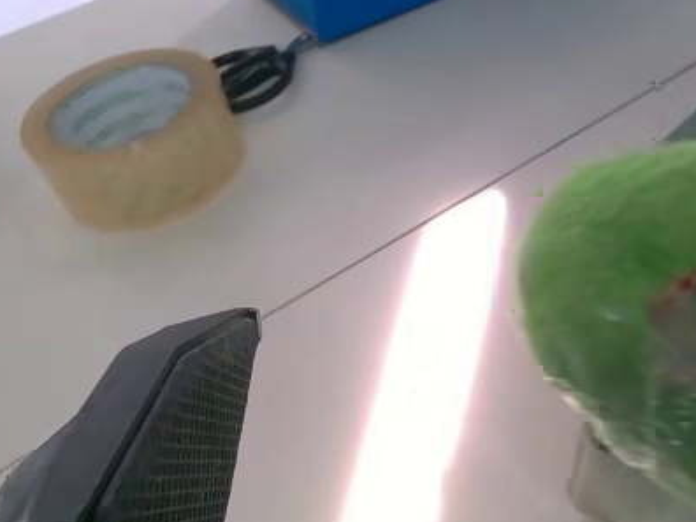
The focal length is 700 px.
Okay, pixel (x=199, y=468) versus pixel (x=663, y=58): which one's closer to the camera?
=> pixel (x=199, y=468)
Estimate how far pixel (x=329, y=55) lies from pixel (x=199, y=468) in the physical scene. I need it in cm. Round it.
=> about 43cm
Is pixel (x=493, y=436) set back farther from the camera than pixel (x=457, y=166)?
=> no
